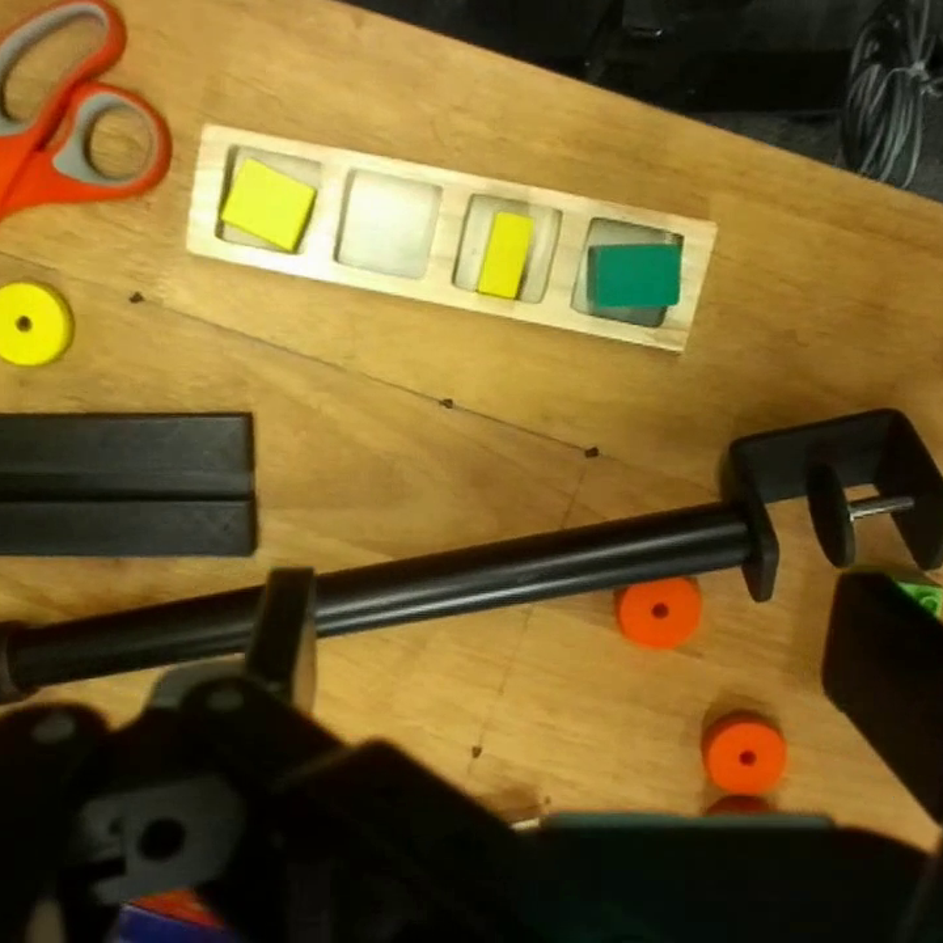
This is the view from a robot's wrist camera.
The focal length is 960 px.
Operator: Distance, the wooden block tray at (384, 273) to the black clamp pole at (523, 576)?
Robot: It comes to 14.1 centimetres.
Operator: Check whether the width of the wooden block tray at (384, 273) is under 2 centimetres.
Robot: No.
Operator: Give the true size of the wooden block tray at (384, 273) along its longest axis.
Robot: Estimated 21.4 centimetres.
